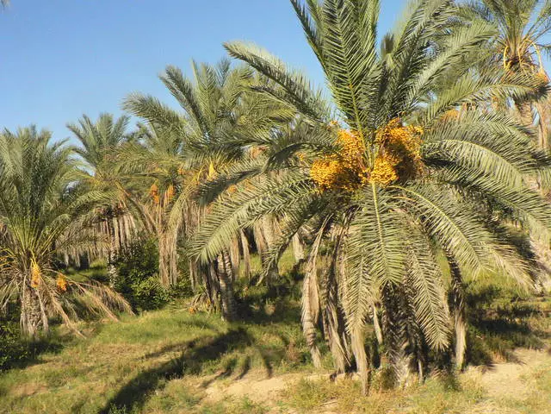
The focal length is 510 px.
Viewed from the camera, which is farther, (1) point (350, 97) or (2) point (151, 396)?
(2) point (151, 396)

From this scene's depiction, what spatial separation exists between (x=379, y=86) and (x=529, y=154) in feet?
8.24

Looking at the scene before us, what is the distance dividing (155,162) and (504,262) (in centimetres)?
990

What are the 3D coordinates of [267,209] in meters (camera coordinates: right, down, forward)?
(-0.13, 0.04, 8.38)

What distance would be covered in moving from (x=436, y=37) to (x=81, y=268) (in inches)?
1050

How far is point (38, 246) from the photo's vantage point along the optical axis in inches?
567

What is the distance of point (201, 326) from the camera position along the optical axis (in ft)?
50.8

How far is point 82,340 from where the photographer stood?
573 inches

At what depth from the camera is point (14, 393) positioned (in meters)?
10.8

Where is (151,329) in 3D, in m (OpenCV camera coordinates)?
(-3.71, 3.66, 15.42)

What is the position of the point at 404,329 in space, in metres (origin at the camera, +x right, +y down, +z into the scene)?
(2.29, 2.17, 9.12)

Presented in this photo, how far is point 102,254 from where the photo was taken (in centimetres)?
2281

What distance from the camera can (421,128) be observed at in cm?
819

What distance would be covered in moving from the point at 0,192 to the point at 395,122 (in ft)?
34.1

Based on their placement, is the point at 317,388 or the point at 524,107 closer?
the point at 317,388

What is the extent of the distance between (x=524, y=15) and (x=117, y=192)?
12.0m

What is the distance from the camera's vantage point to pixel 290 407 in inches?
355

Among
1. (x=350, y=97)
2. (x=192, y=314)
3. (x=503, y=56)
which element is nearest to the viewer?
(x=350, y=97)

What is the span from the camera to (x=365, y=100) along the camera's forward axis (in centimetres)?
778

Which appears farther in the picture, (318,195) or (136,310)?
(136,310)

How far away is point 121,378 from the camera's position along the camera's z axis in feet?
36.5

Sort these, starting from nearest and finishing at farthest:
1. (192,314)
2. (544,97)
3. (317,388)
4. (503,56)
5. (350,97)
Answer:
(350,97) → (317,388) → (544,97) → (503,56) → (192,314)

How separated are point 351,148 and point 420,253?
1915mm
